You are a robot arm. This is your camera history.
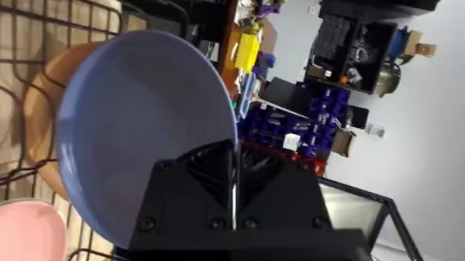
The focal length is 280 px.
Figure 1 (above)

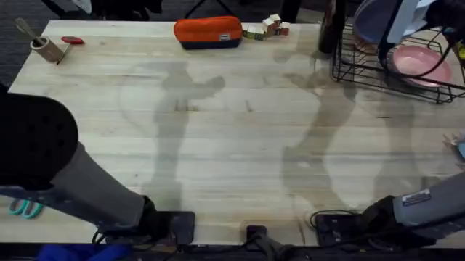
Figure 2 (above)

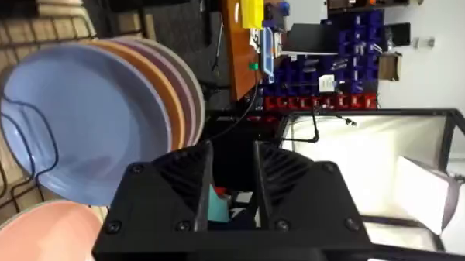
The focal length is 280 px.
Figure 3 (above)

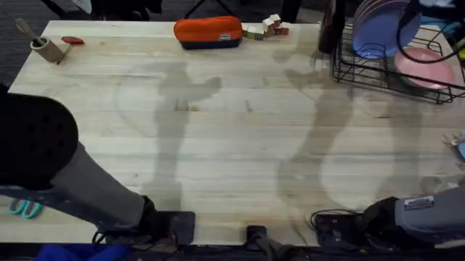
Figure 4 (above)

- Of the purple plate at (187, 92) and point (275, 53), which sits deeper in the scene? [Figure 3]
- Point (275, 53).
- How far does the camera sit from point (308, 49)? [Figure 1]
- 3.47 m.
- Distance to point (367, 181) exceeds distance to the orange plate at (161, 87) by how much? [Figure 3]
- 2.05 m.
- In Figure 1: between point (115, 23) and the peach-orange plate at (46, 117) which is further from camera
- Point (115, 23).
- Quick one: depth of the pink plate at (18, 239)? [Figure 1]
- 0.27 m.
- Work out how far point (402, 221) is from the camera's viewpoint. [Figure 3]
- 2.37 m.
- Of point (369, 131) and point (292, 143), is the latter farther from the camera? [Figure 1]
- No.
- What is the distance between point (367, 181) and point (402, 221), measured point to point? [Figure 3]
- 0.45 m.
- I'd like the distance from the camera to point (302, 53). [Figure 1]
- 3.50 m.
